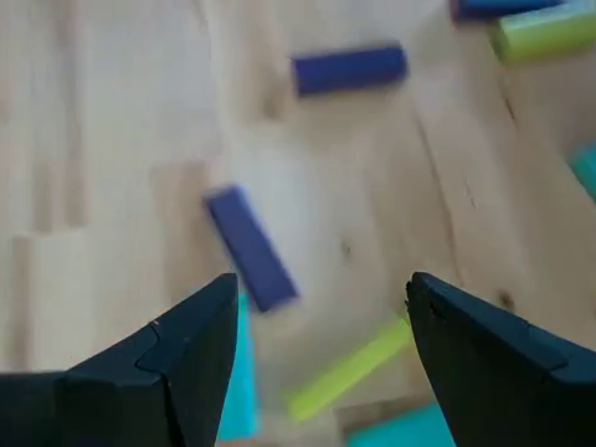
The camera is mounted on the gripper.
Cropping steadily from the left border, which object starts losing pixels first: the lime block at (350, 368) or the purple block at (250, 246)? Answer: The purple block.
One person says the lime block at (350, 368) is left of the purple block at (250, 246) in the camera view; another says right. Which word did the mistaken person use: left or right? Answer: Left.
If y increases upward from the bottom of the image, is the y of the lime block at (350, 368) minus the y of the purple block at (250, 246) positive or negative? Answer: Negative.
